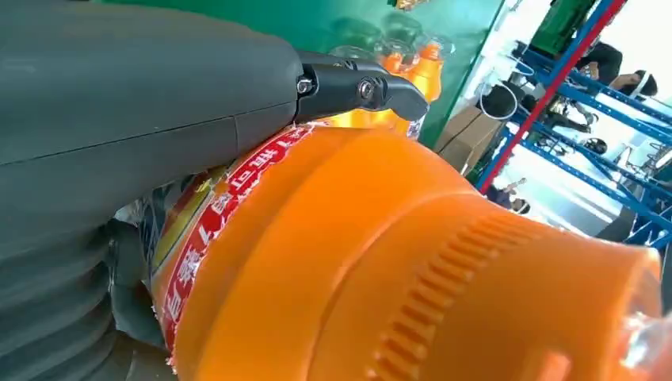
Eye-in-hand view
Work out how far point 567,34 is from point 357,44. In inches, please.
~71.1 inches
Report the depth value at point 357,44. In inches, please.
Point 357,44 sits about 16.2 inches away.
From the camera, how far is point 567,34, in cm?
It's 168.8 centimeters away.
